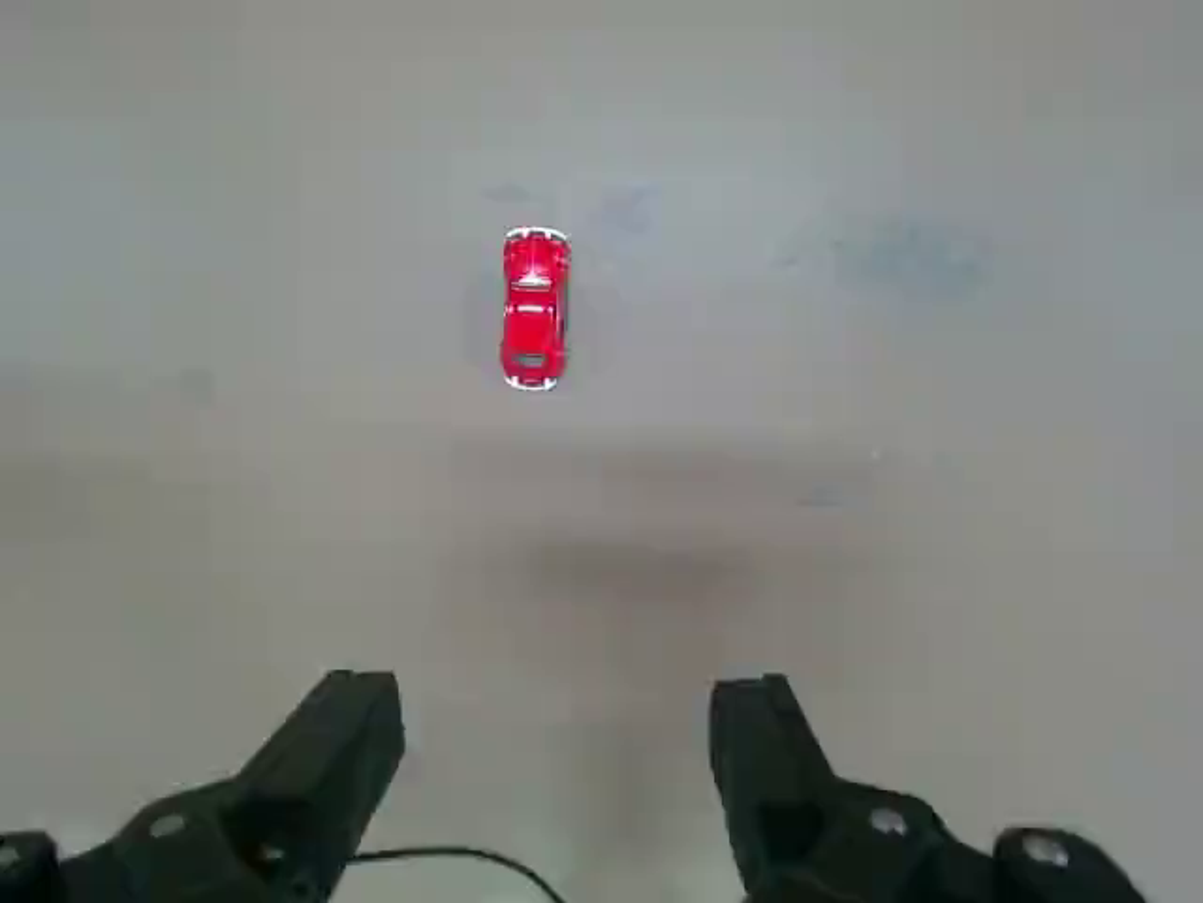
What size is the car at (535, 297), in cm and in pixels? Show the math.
Physical size ≈ 11.6 cm
Edge pixels: (533, 390), (537, 228)
Size in the image = √((537 − 533)² + (390 − 228)²) = 162 px
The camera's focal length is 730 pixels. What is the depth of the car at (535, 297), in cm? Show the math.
Distance from the camera = focal length × physical size ÷ size in the image = 730 × 11.6 ÷ 162 = 52.3 cm
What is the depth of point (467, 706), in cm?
60.4
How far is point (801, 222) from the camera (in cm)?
51.9
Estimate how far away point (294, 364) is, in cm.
55.3
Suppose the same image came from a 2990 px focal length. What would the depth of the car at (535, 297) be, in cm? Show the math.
Distance from the camera = focal length × physical size ÷ size in the image = 2990 × 11.6 ÷ 162 = 214.1 cm
